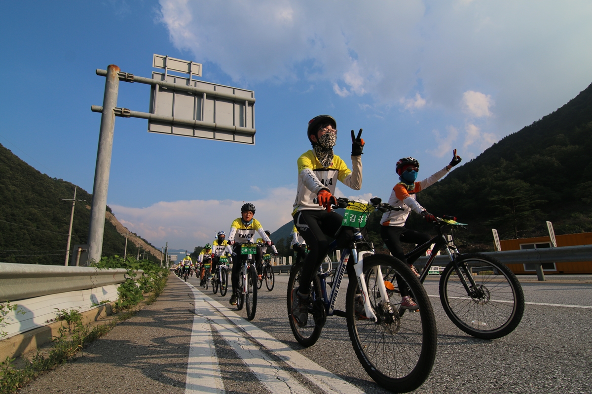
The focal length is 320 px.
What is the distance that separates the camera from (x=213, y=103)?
10.0 meters

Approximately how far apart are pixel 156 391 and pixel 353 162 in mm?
2385

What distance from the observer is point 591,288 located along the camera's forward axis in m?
6.19

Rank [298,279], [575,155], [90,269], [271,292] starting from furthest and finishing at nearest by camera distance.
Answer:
[575,155], [271,292], [90,269], [298,279]

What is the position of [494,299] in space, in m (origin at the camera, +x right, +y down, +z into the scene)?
(1.78, 0.92, 2.88)

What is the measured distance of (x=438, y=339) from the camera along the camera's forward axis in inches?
115

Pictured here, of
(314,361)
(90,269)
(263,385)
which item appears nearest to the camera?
(263,385)

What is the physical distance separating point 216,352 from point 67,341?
1.45 meters

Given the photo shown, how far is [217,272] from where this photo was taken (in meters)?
10.2

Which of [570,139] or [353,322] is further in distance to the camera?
[570,139]

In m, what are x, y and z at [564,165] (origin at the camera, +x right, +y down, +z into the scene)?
(54.26, -6.43, 65.00)

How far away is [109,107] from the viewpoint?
321 inches

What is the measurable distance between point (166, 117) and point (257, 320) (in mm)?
6795

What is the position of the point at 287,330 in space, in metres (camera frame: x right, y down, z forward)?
(-0.10, 1.57, 3.80)

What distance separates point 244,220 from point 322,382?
5.37 metres

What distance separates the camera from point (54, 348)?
292cm

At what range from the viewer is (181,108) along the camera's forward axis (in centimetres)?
955

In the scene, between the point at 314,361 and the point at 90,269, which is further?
the point at 90,269

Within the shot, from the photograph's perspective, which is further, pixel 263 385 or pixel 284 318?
pixel 284 318

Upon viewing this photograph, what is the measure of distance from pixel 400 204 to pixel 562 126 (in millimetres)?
94701

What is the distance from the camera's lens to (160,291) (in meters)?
10.7

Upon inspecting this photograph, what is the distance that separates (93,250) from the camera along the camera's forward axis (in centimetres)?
695

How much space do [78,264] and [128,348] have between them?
4.47 metres
